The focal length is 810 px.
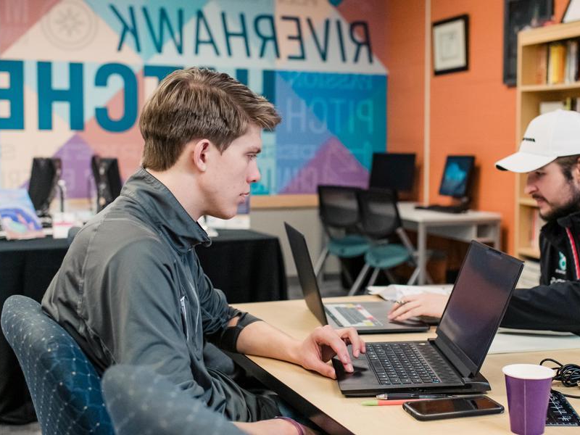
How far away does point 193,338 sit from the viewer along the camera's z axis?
161cm

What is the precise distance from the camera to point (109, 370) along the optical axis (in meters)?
0.88

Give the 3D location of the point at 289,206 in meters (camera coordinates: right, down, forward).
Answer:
(0.00, -0.09, 6.74)

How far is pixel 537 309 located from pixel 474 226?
11.5 feet

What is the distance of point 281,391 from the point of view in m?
1.68

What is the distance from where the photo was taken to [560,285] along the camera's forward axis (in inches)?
79.9

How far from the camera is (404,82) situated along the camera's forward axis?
6.75 meters

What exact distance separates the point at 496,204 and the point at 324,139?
1.84m

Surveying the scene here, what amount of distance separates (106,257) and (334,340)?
0.56 metres

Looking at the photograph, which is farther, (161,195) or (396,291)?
(396,291)

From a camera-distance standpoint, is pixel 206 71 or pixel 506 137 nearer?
pixel 206 71

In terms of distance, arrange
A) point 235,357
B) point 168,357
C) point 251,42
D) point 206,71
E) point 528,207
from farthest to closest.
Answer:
point 251,42
point 528,207
point 235,357
point 206,71
point 168,357

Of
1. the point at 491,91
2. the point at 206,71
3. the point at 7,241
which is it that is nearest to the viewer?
the point at 206,71

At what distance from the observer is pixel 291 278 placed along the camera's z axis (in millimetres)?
6709

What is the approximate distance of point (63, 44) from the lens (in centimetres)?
616

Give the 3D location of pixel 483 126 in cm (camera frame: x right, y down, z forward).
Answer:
(137, -65, 568)

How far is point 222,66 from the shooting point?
6554 millimetres

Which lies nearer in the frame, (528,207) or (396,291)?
(396,291)

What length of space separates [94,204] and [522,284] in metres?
3.11

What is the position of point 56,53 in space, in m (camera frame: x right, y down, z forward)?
(-1.73, -1.22, 6.15)

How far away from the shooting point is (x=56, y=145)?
6219mm

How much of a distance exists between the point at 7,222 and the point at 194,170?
2.50m

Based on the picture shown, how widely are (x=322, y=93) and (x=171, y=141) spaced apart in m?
5.34
